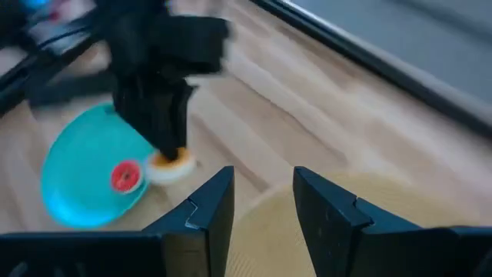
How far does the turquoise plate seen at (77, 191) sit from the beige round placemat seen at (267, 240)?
30.1 centimetres
